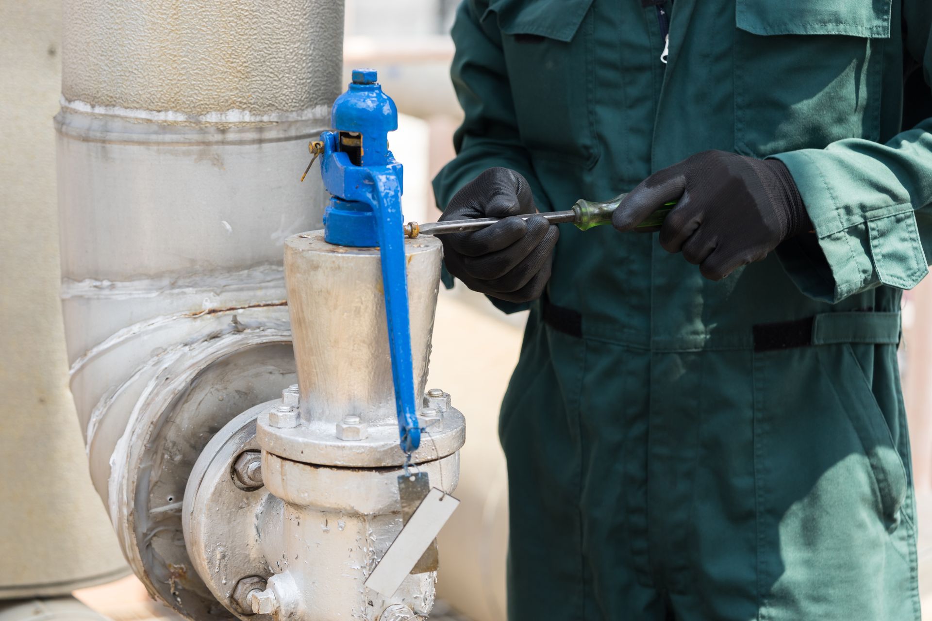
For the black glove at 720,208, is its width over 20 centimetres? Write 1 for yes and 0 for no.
0
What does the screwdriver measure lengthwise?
~25 centimetres
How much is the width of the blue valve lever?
~6 centimetres
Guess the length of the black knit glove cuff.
~7 centimetres
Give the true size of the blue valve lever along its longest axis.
~31 centimetres
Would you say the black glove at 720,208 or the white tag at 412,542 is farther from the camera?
the black glove
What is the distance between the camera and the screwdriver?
~144 centimetres
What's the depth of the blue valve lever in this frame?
~126 centimetres
